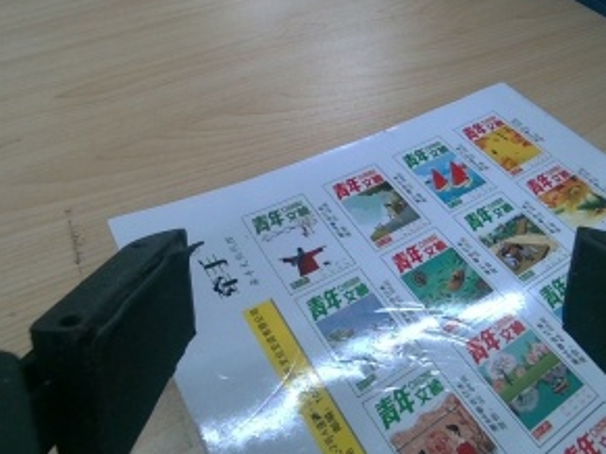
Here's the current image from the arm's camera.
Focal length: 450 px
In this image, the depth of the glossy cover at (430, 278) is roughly 14.6 centimetres.
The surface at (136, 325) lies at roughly 7.5 centimetres from the camera.
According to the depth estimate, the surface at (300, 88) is 23.8 centimetres from the camera.
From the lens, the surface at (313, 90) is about 23.7 centimetres away.
